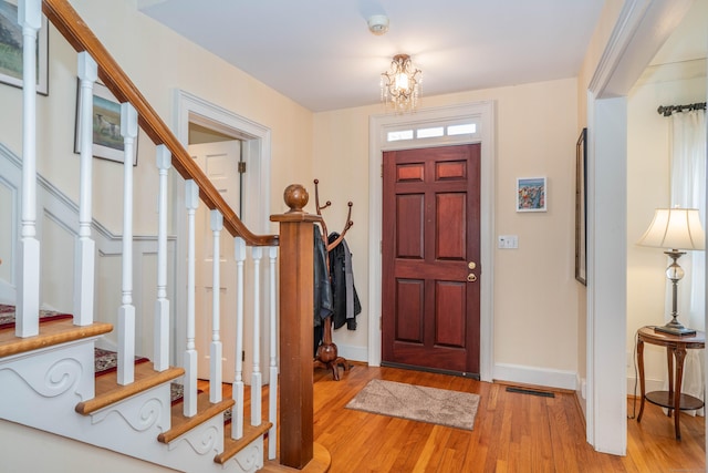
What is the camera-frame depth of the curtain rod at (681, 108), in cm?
267.0
